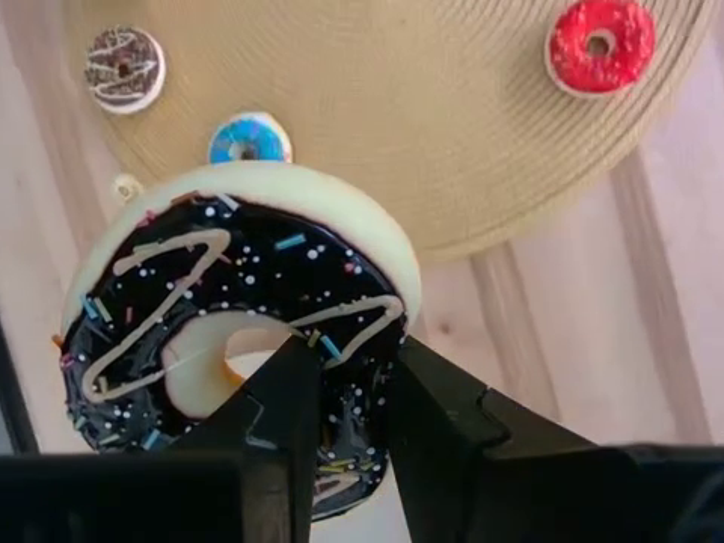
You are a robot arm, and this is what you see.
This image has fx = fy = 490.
Looking at this photo, is the chocolate-iced donut @ column 239, row 317 or the surface at column 219, row 414 farther from where the picture was taken? The chocolate-iced donut @ column 239, row 317
What's the depth to the surface at column 711, row 237 (millimetres)? 275 mm
Not the pixel distance, the real one: how far is the chocolate-iced donut @ column 239, row 317 from the surface at column 599, row 296 (millimetres)? 244 mm
depth from camera for the surface at column 641, row 101
Measure in millimetres. 269 mm
